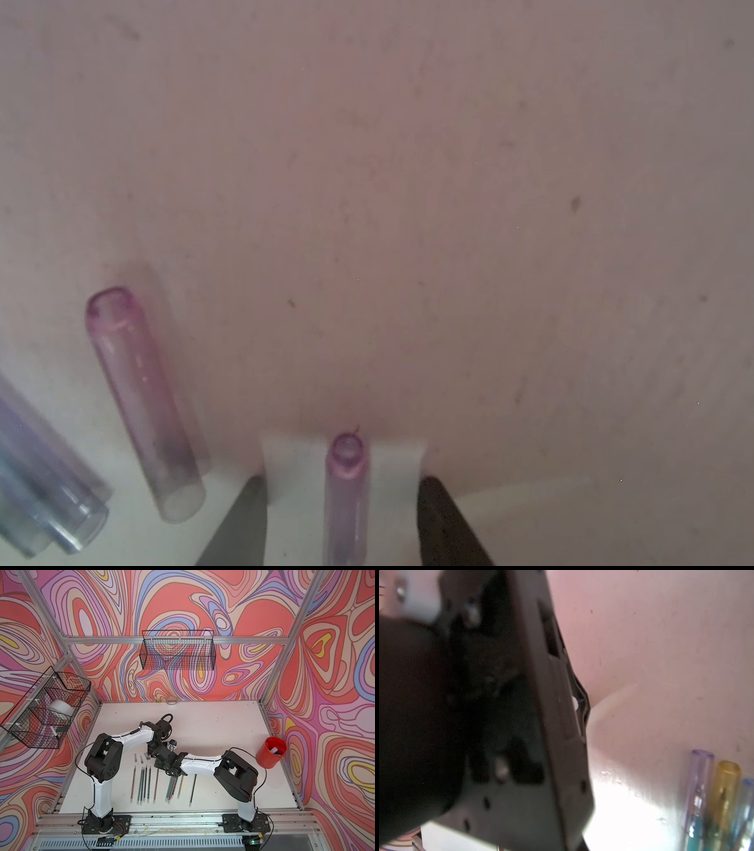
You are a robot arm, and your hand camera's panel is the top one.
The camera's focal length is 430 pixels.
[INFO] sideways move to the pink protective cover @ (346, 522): Right 0.1 cm.
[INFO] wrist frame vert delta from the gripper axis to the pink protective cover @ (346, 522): Down 0.5 cm.
